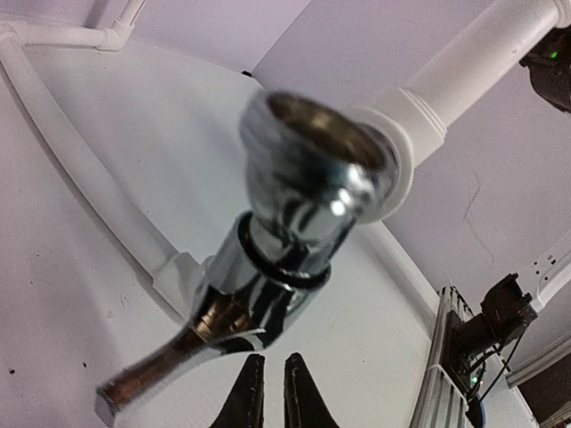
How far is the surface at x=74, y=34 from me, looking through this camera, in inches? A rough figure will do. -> 11 in or so.
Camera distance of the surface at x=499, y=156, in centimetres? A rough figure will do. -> I'd estimate 50 cm.
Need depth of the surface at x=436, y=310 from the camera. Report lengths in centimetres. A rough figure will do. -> Estimated at 50 cm.
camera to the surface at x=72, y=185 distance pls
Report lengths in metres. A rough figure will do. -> I'd estimate 0.19 m.
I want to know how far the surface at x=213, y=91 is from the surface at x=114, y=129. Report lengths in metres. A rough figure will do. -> Somewhere around 0.27 m.
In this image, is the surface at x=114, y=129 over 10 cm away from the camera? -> yes
